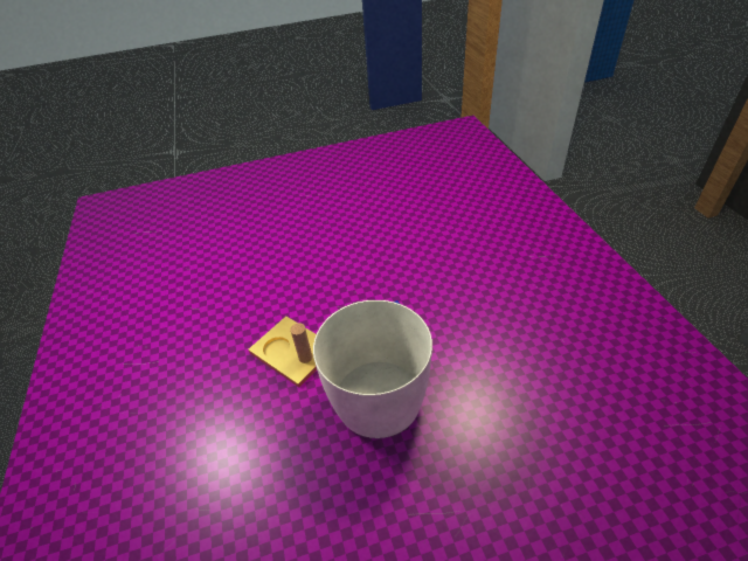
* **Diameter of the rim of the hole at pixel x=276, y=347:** 4.3 cm
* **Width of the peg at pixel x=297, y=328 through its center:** 2.2 cm
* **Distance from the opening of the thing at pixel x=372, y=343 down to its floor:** 12.4 cm
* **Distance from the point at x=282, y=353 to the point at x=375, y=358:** 15.1 cm
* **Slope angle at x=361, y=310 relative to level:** 89 degrees
